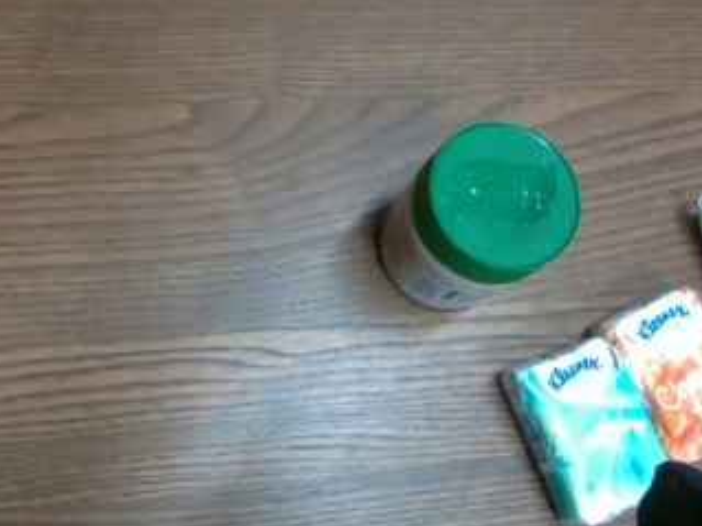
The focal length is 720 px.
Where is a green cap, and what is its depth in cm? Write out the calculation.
Position in the image: (498, 210)
Edges: (440, 261), (553, 148)
Apparent span = sqrt((553 - 440)**2 + (261 - 148)**2) = 160 px
True span ~ 6.9 cm
Distance = focal length * true span / apparent span = 720 * 6.9 / 160 = 31.1 cm
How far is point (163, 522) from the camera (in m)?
0.318
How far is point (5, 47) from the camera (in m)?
0.373
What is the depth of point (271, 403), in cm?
33.9
